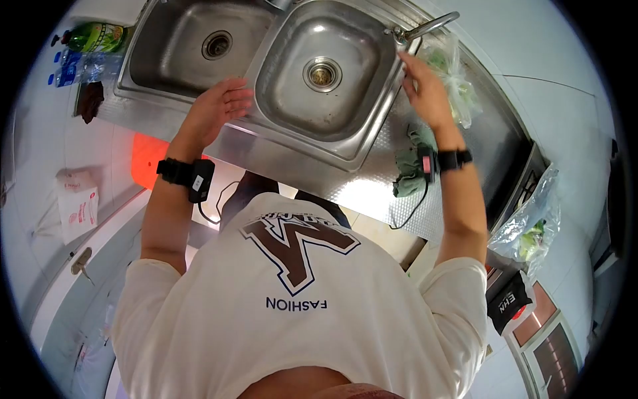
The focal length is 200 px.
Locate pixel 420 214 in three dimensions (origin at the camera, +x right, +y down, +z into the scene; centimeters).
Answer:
(31.3, 2.3, 54.0)

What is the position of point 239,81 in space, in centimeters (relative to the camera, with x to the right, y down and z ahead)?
(-13.3, -22.5, 29.9)

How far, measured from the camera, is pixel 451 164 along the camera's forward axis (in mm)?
280

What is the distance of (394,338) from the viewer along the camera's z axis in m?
0.158

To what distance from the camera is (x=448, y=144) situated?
27.0cm

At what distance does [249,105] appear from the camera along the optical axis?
365 millimetres

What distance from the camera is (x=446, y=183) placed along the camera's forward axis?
11.63 inches

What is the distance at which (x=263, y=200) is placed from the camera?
0.474 m

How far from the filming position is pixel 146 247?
9.92 inches

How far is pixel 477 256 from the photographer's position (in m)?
0.235

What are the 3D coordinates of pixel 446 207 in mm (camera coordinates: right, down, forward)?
(232, 1, 302)

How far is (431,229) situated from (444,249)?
0.980ft

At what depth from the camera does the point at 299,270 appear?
22.4 cm

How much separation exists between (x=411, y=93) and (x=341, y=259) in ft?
0.986
